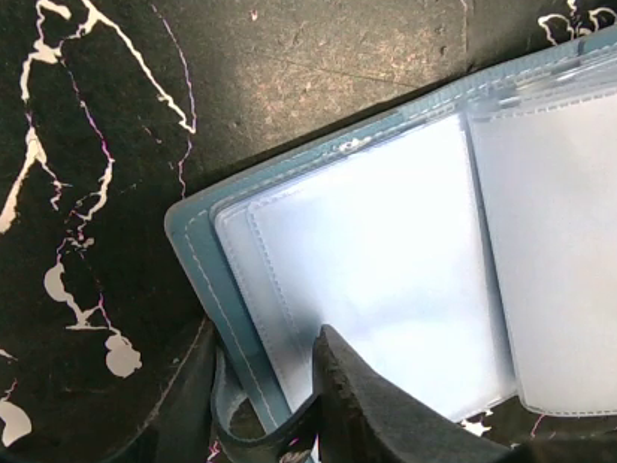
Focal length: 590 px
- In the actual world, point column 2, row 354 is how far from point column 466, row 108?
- 122 mm.
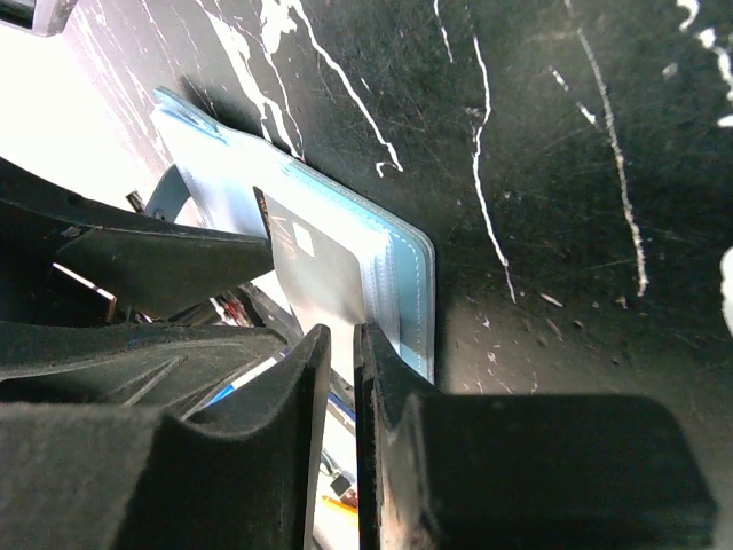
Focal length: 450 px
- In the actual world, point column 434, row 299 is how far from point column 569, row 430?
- 92 mm.
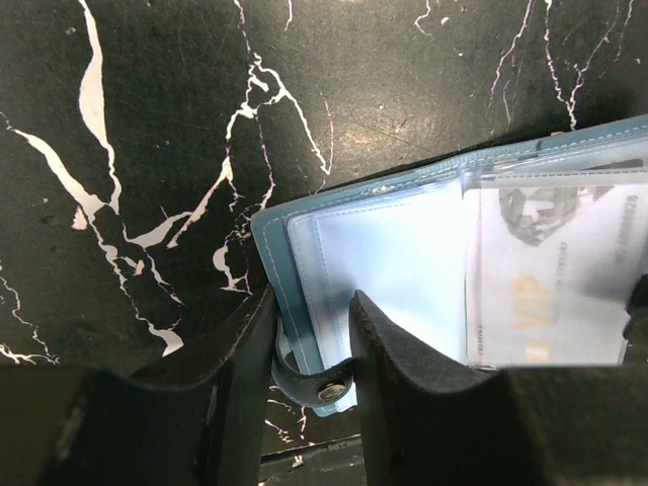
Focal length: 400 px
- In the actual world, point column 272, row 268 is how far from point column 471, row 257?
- 74 mm.
